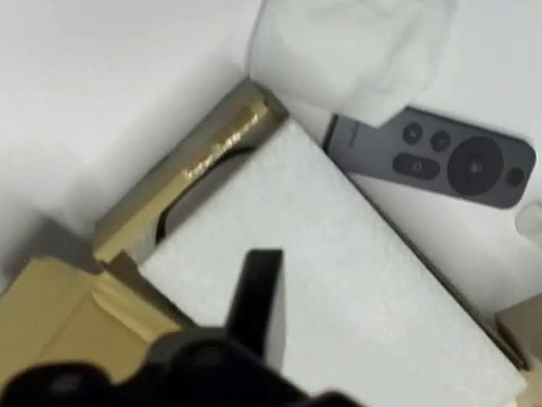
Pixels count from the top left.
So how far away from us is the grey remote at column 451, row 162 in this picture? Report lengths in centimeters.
48.9 centimeters
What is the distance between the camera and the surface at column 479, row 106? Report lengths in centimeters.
48.8 centimeters
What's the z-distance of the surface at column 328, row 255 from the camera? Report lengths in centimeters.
44.2 centimeters
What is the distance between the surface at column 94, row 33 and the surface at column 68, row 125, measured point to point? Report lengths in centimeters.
5.3 centimeters
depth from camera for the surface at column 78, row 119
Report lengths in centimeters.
44.5 centimeters
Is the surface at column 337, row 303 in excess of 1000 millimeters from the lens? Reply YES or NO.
NO
